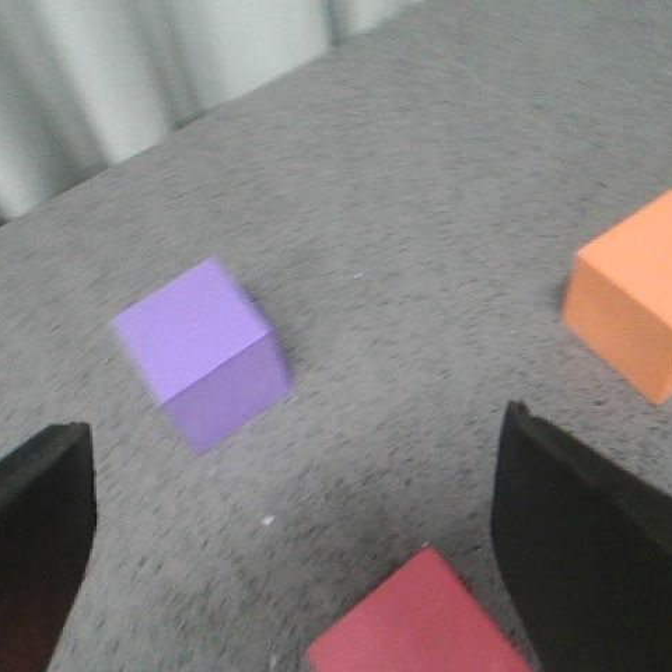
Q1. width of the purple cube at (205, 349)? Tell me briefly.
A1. That'd be about 6.2 cm.

